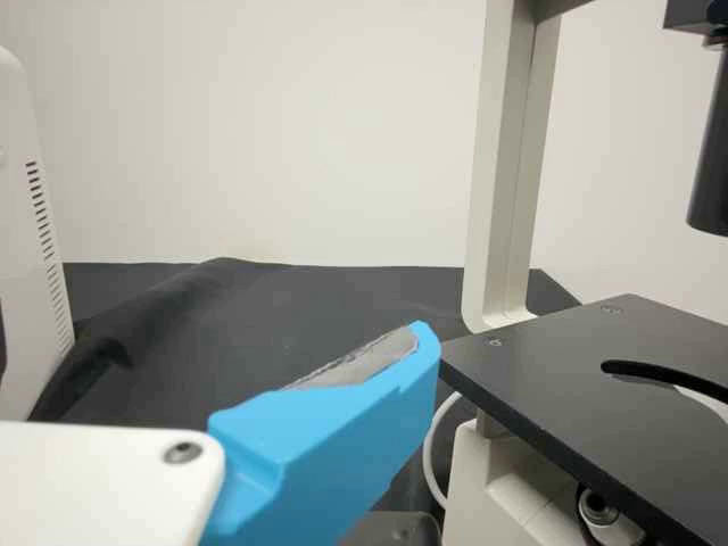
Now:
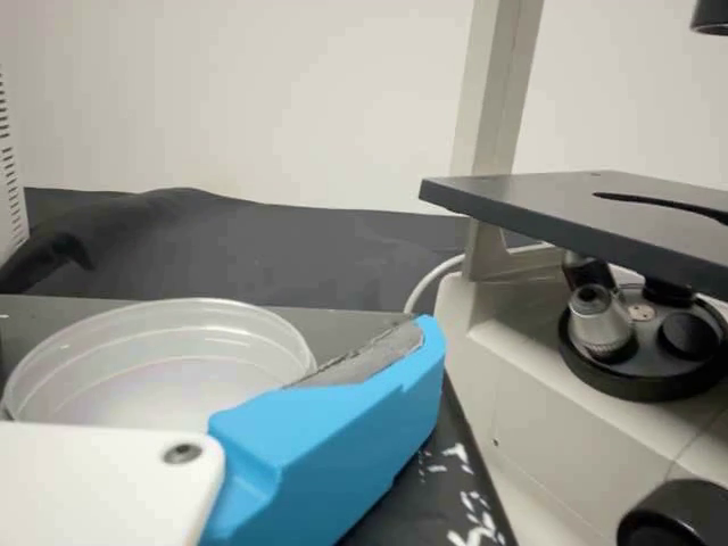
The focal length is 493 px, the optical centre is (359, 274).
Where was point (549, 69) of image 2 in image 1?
[567, 161]
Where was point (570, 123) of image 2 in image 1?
[592, 209]
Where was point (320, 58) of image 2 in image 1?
[344, 158]
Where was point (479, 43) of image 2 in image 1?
[480, 214]
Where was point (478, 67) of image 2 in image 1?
[481, 235]
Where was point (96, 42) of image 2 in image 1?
[139, 153]
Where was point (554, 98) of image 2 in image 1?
[574, 187]
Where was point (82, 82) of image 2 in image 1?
[126, 188]
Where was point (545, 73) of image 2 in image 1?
[563, 164]
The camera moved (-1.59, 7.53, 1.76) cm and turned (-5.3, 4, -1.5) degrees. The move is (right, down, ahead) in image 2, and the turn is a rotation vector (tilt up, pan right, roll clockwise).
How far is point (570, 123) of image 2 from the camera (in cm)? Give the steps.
Same point in image 1: (592, 209)
Lens distortion: small
Without the rotation = (592, 209) rotated by (5.3, -4, 1.5) degrees = (557, 170)
Parallax in y = 170 − 123 = 47 px
Pixels from centre = 170 − 274 = -104 px
Depth = (focal length × move down − pixels from centre × move ahead) ÷ parallax = (493 × 7.53 − (-104) × 1.76) ÷ 47 = (3712.29 − (-183.04)) ÷ 47 = 3895.33 ÷ 47 = 82.9 cm
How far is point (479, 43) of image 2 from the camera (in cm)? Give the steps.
Same point in image 1: (480, 214)
Lens distortion: small
Without the rotation = (480, 214) rotated by (5.3, -4, 1.5) degrees = (448, 171)
Parallax in y = 171 − 43 = 128 px
Pixels from centre = 171 − 274 = -103 px
Depth = (focal length × move down − pixels from centre × move ahead) ÷ parallax = (493 × 7.53 − (-103) × 1.76) ÷ 128 = (3712.29 − (-181.28)) ÷ 128 = 3893.57 ÷ 128 = 30.4 cm
